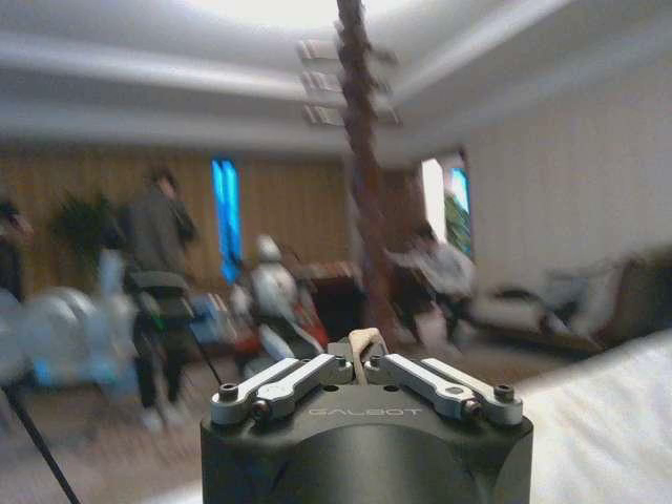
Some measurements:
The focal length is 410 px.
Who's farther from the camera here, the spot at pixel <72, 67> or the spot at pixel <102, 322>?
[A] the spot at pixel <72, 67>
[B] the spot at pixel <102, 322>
A
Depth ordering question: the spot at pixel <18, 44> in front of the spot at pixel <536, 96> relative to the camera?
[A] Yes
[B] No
A
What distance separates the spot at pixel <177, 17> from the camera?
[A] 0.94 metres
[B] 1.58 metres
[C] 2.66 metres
C
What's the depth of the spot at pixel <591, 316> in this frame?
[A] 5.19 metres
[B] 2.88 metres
B
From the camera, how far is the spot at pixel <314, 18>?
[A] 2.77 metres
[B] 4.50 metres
A
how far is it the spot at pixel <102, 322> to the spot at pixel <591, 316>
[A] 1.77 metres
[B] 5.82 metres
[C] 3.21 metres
C
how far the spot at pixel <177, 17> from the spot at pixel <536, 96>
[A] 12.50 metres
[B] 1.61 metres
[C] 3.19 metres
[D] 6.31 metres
C
